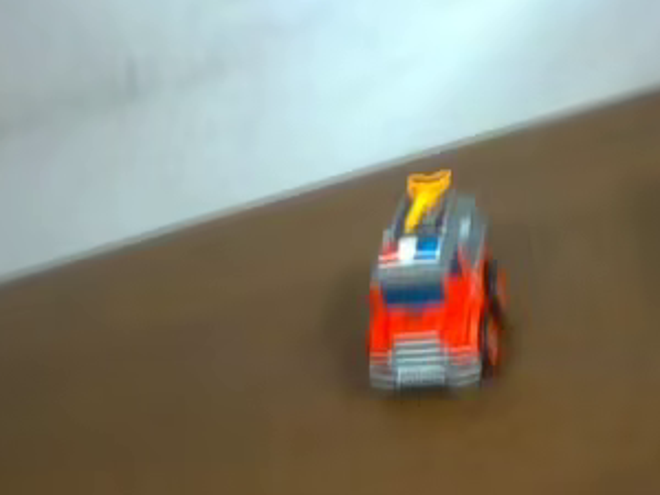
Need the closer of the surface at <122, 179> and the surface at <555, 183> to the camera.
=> surface at <555, 183>
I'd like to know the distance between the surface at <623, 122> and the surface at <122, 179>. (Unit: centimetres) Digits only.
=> 41.2
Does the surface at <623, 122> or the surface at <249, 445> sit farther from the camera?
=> surface at <623, 122>
